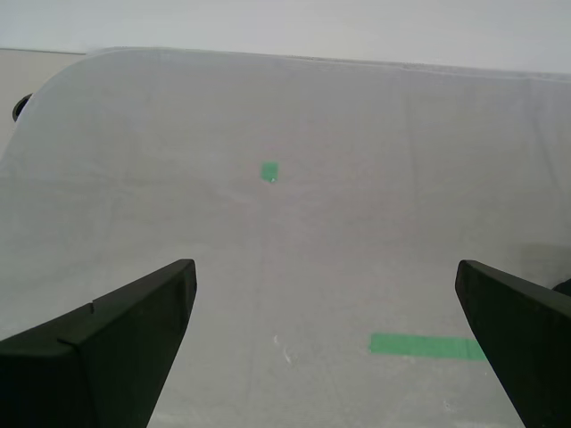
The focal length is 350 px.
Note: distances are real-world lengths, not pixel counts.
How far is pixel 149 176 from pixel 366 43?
1.139 feet

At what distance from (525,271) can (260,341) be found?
0.285 metres

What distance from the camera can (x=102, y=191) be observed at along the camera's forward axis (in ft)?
1.289

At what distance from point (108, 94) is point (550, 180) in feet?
1.878

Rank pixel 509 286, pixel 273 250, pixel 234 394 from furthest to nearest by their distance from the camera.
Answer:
pixel 273 250 → pixel 234 394 → pixel 509 286

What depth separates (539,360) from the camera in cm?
7.5

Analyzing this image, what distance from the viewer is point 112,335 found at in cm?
6.6

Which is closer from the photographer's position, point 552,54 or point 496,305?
point 496,305

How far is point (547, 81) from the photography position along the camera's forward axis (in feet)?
1.641

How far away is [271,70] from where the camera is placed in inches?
19.27

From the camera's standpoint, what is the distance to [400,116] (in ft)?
1.506

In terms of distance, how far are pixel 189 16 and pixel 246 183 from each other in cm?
25.9

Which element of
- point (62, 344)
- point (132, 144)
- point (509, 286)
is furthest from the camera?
point (132, 144)

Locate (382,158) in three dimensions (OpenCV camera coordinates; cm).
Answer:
(10.8, -7.2, 42.7)

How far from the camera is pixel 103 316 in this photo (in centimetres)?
6.7

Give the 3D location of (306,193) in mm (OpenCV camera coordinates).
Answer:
(14, -27, 400)

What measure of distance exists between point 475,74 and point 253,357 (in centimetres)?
48.5

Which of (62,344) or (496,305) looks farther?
(496,305)

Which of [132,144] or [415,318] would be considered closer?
[415,318]

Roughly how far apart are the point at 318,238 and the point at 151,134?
0.809 feet

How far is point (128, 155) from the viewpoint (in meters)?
0.417

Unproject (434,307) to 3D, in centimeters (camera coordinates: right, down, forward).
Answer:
(14.0, 8.9, 34.6)

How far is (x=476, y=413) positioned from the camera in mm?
305
